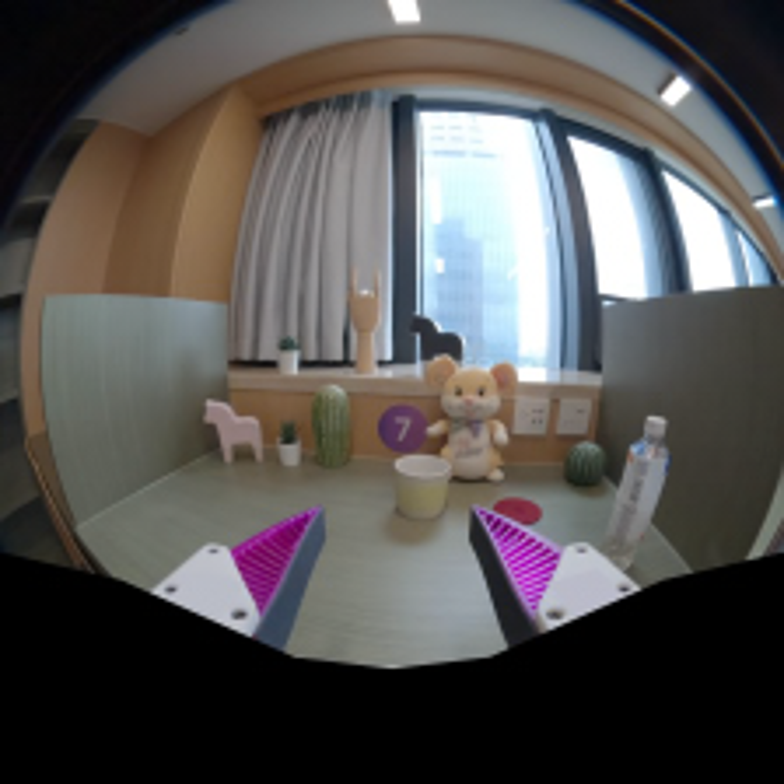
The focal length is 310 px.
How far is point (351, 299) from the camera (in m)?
0.793
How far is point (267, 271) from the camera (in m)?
0.951
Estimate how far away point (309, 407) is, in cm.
75.4
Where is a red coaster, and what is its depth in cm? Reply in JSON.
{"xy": [519, 509], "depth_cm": 48.2}
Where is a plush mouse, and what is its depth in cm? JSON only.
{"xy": [470, 397], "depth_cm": 57.8}
